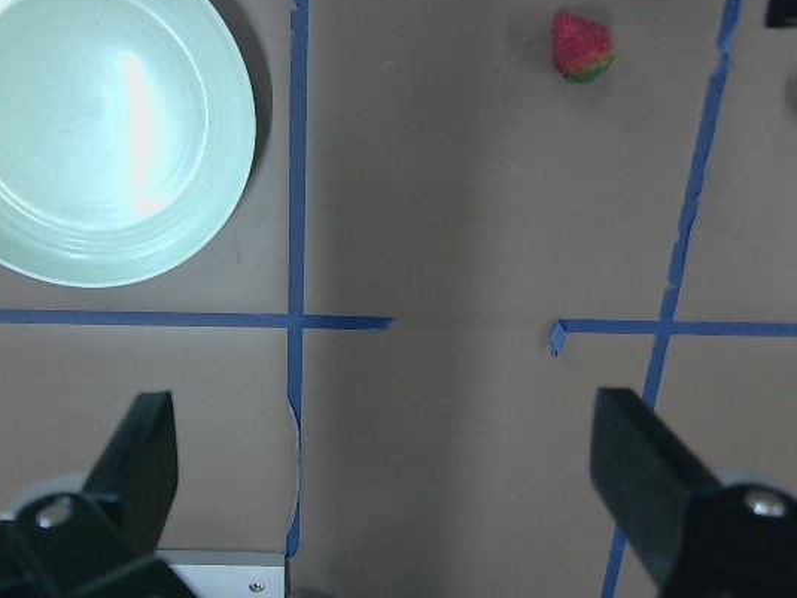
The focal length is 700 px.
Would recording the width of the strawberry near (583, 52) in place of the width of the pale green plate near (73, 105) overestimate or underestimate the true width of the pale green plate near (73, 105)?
underestimate
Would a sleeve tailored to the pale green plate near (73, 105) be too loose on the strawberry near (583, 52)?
yes
